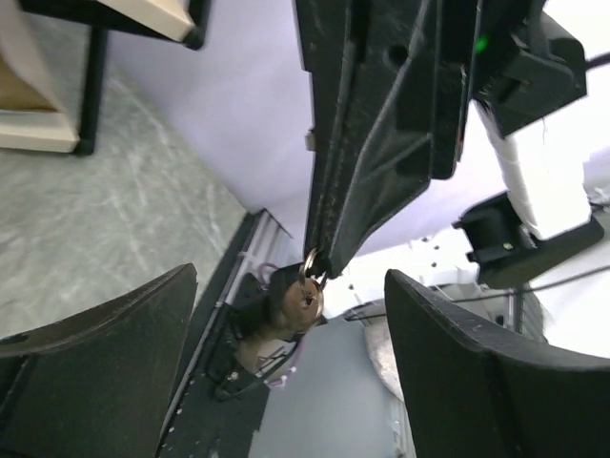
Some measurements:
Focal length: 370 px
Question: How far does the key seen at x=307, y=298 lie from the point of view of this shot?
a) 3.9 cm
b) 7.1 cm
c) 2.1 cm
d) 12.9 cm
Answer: d) 12.9 cm

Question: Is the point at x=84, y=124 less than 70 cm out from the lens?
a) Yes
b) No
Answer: a) Yes

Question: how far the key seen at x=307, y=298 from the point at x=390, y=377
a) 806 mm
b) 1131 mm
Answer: a) 806 mm

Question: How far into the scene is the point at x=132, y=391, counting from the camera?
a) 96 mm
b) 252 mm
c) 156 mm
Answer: a) 96 mm

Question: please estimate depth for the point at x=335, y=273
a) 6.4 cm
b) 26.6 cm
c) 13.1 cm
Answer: c) 13.1 cm

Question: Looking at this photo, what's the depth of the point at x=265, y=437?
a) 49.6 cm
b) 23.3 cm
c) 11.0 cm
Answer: a) 49.6 cm

